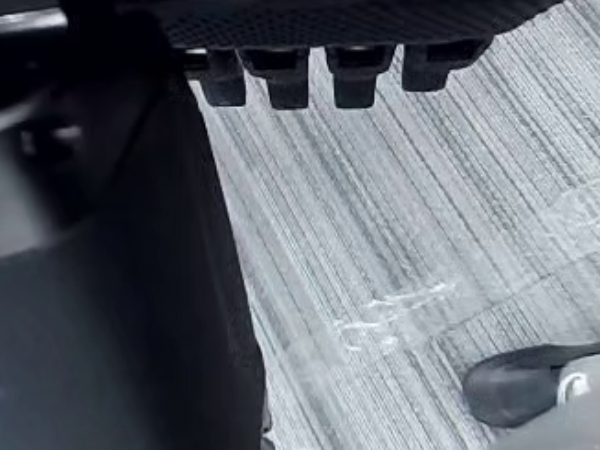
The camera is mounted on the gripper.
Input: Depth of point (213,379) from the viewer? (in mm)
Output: 64
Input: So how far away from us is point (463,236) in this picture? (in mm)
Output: 582
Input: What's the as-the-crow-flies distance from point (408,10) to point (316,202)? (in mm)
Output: 568
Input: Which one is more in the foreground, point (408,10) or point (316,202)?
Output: point (408,10)
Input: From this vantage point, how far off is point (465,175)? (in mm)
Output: 586
